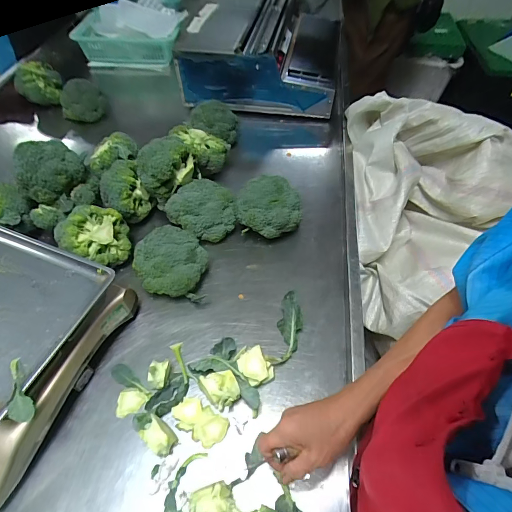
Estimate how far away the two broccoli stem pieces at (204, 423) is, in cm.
50.3
